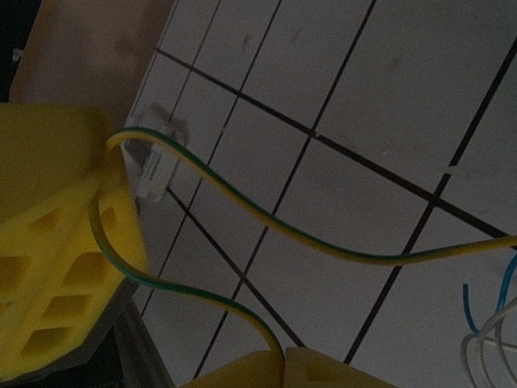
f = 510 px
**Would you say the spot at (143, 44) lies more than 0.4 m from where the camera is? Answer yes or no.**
Yes

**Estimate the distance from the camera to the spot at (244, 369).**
0.08 m

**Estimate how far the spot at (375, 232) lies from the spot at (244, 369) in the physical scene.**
0.17 m

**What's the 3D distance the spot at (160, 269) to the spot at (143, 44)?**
0.32 m

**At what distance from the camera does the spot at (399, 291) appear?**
0.23 m

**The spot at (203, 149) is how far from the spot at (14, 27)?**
0.30 m

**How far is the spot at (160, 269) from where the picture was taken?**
0.42 m

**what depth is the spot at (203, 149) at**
0.41 m

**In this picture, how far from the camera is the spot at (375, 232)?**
0.25 m

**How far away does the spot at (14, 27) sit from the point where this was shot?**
0.55 m

